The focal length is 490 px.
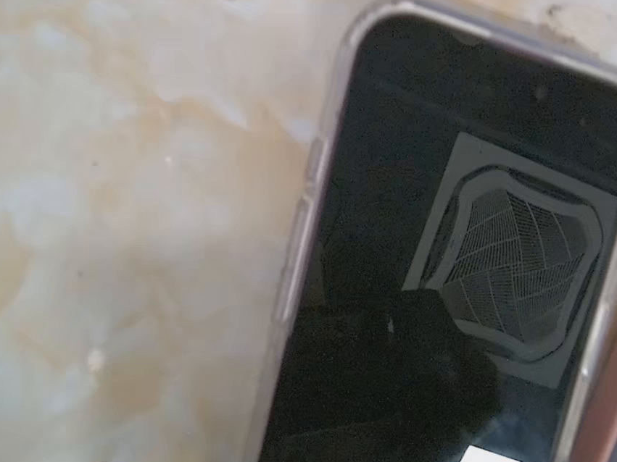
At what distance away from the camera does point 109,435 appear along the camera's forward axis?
0.109m

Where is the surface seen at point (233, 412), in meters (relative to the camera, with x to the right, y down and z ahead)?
(-0.016, 0.037, 0.112)

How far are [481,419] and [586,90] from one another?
7.3cm

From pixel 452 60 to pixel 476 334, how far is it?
2.25 inches

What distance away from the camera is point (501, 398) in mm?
113

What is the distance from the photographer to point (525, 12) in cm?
10.7

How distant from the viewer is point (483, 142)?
0.103 metres

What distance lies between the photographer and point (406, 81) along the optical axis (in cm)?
10.1

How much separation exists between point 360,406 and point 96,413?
5.7cm

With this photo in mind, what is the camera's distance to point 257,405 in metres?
0.111

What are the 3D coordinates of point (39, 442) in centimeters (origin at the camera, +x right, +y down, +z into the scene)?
(-5.6, 4.1, 10.8)

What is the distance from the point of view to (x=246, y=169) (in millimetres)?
105

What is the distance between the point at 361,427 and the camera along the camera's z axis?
11.1 cm

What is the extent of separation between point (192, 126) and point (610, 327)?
0.109 m

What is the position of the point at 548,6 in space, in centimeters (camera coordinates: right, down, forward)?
(5.6, -4.9, 10.7)

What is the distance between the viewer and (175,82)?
3.97 inches

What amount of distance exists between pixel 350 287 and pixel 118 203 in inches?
2.02

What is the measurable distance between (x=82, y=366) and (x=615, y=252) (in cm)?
12.2
